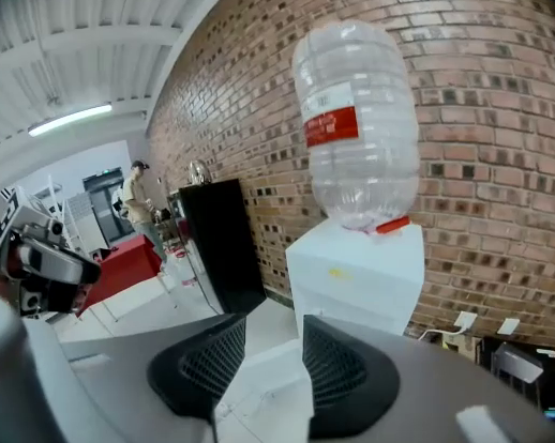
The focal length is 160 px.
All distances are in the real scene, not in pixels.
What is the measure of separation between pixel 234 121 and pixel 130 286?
58.11 inches

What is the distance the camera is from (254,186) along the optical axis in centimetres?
99.9

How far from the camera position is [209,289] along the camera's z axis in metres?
1.024

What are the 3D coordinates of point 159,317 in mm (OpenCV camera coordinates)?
(-1192, 941, 1225)

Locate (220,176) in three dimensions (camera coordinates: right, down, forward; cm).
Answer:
(-44.7, -36.3, 121.6)

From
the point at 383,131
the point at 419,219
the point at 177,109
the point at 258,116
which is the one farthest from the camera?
the point at 177,109

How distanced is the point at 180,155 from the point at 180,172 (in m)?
0.230

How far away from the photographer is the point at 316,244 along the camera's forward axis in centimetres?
36.8

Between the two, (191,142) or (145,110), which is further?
(145,110)

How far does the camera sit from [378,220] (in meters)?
0.293

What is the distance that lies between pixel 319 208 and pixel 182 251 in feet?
4.434

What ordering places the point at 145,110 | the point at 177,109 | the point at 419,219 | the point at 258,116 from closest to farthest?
the point at 419,219 → the point at 258,116 → the point at 177,109 → the point at 145,110

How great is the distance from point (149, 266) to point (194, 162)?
3.078ft

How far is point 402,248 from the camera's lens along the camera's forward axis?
0.274 metres

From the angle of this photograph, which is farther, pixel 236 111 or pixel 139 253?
pixel 139 253

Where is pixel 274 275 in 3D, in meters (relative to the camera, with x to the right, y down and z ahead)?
(-0.020, 0.413, 1.185)

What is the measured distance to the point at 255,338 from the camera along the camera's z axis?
3.151 feet

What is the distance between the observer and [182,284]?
139.0cm

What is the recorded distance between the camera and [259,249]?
3.916 ft

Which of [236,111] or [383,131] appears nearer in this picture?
[383,131]

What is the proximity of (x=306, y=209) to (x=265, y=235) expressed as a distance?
0.406 m

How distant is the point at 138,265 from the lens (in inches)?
40.89

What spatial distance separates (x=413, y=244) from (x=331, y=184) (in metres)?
0.215
